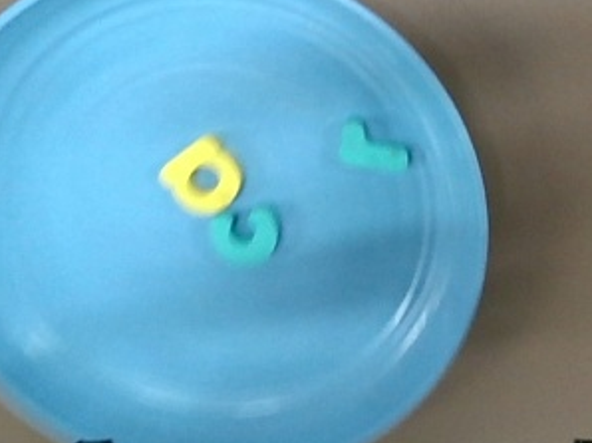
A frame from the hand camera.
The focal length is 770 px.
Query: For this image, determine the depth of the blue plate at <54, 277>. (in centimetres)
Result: About 30.4 centimetres.
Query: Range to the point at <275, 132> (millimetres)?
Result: About 280 millimetres.
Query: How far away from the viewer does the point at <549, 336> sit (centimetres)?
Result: About 30.7 centimetres.
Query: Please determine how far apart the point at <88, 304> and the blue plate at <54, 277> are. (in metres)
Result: About 0.016 metres.
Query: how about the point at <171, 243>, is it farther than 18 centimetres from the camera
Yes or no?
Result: Yes.
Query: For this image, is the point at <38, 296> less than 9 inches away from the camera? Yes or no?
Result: No.
